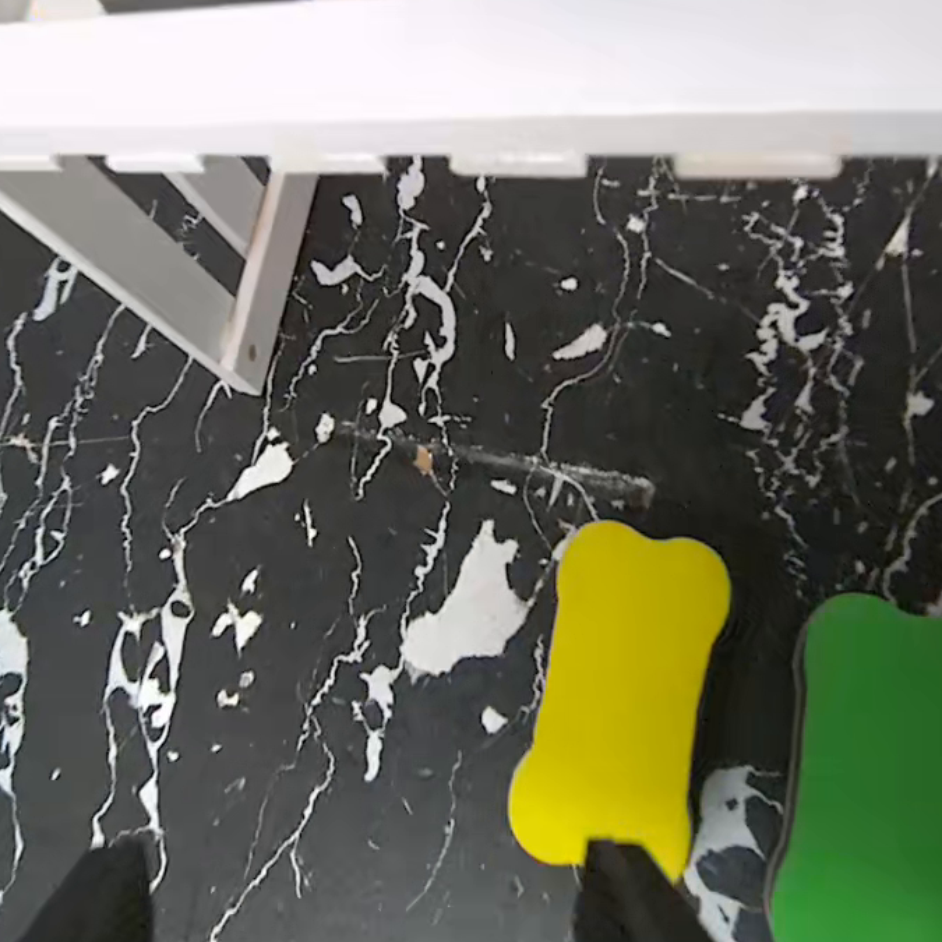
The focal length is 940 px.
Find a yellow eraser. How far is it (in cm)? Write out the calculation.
Pixel: (624, 688)
Edge pixels: (544, 687), (699, 712)
Span in pixels = √((699 − 544)² + (712 − 687)²) = 157 px
True span ≈ 3.4 cm
Distance = focal length × true span ÷ span in pixels = 940 × 3.4 ÷ 157 = 20.4 cm
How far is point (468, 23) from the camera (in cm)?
13.1
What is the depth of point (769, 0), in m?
0.12
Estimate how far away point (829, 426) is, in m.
0.23
